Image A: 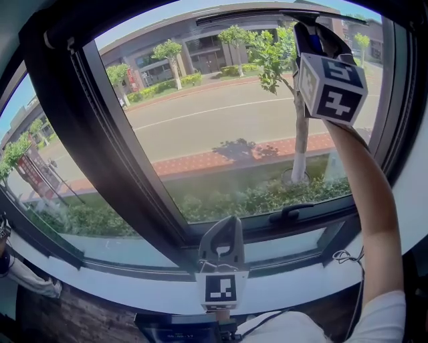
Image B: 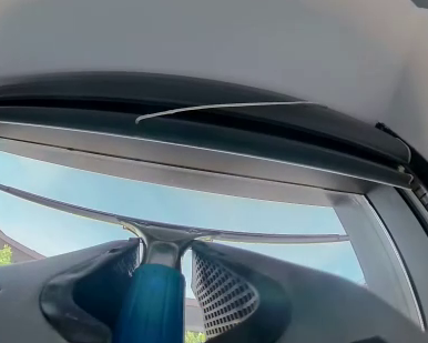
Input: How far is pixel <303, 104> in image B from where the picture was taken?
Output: 175 mm
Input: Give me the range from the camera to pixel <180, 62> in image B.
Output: 209 mm
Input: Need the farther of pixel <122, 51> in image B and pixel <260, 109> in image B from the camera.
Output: pixel <122, 51> in image B
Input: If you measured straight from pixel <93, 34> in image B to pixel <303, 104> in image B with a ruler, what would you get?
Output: 297 mm
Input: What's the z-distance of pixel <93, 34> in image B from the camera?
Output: 157 mm
